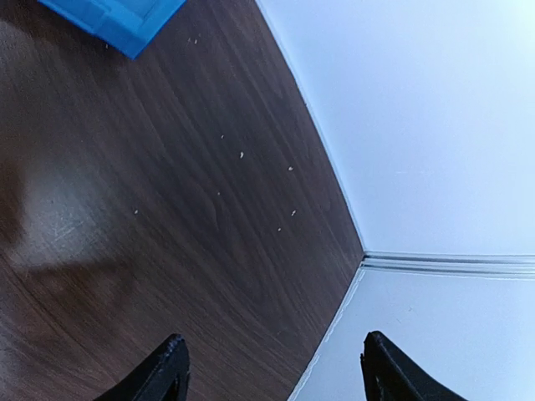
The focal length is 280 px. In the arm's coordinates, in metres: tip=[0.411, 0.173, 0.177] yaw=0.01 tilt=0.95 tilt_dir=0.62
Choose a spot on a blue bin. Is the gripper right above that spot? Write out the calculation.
Blue bin: pixel (127, 24)
Going straight down, the gripper lands at: (120, 278)
Offset right in the image: about -0.029 m, after correcting for the viewing angle (in raw pixels, the point is right of the landing spot)
Offset up in the image: about 0.185 m
Image right, in the arm's axes = (cos(yaw), sin(yaw)) = (cos(0.01), sin(0.01)) = (1.000, 0.010)
Image up, in the arm's axes = (-sin(yaw), cos(yaw)) = (-0.010, 1.000)
Move = offset right * image right + offset up * image up = -0.029 * (1.000, 0.010) + 0.185 * (-0.010, 1.000) = (-0.031, 0.185) m
New position = tip + move = (0.411, 0.173) + (-0.031, 0.185) = (0.380, 0.358) m
Distance to move = sqrt((-0.031)^2 + 0.185^2) = 0.188 m
Lined up (within 0.02 m)? 0.188 >= 0.02, so no
